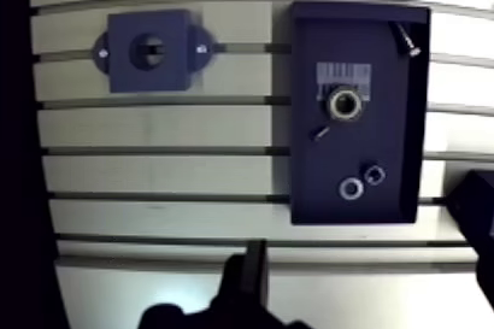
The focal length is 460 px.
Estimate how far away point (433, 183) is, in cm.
46.9
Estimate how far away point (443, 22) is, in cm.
41.0
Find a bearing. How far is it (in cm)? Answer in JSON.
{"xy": [343, 103], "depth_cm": 42.8}
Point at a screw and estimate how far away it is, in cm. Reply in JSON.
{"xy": [411, 46], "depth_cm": 39.9}
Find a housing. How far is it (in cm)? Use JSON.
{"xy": [152, 52], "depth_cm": 41.3}
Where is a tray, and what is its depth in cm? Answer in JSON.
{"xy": [310, 195], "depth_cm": 46.3}
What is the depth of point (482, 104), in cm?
43.8
